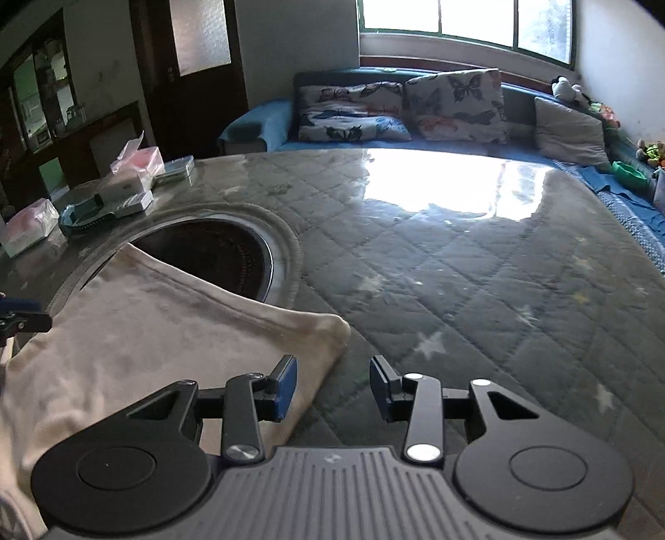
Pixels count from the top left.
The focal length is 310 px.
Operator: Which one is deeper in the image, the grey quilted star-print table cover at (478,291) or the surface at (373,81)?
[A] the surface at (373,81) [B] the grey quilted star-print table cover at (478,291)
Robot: A
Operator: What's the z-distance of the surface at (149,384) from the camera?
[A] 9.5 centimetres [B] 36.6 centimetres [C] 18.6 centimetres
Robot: C
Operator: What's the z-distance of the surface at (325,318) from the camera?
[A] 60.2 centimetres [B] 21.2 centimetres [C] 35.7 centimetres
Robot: B
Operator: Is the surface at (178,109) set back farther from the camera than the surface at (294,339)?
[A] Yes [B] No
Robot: A
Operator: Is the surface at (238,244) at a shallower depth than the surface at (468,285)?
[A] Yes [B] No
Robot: B
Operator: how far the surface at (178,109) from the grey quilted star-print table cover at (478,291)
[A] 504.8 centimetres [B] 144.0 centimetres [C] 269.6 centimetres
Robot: C
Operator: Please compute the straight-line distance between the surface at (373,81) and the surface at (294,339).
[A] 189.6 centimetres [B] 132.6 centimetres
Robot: A
